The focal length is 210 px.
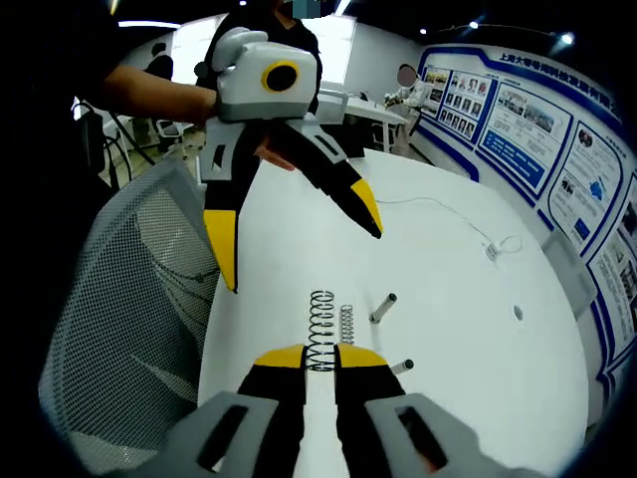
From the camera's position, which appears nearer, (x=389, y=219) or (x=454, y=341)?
(x=454, y=341)

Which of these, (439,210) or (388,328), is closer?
(388,328)

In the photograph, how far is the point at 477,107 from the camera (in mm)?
1777

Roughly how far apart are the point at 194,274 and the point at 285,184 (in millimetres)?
282

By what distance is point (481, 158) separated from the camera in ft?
6.41

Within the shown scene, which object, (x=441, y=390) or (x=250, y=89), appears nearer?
(x=250, y=89)

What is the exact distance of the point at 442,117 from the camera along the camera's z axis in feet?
8.53

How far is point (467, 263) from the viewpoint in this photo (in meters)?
0.38

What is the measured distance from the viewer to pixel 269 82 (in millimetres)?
110

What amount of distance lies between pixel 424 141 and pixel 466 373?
4.13m

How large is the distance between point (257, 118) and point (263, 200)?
27.4 cm

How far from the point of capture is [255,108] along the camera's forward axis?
0.423 ft

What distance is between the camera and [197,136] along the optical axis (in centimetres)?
262.2

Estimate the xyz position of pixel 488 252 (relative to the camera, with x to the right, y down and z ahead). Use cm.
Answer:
(41.9, 1.5, 40.8)

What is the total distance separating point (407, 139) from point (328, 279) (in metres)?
2.55

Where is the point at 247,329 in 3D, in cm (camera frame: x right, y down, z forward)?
(-9.0, 10.0, 22.9)

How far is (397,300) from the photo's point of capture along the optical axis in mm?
293
